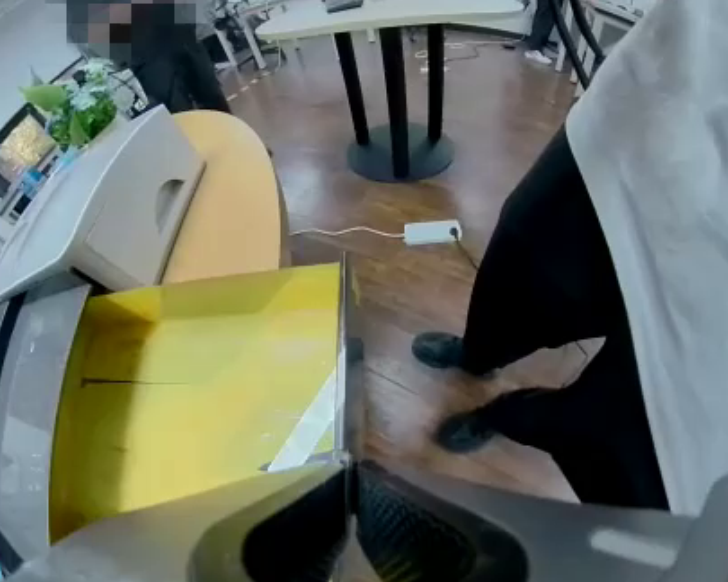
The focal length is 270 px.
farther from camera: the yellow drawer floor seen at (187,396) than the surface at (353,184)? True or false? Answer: false
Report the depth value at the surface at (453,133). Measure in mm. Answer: The camera is 1450 millimeters from the surface at (453,133).
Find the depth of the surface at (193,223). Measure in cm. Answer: Maybe 22.3 centimeters.
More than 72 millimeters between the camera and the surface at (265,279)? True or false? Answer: true
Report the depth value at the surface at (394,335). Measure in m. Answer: Its depth is about 0.952 meters.
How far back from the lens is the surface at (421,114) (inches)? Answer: Maybe 62.4 inches.
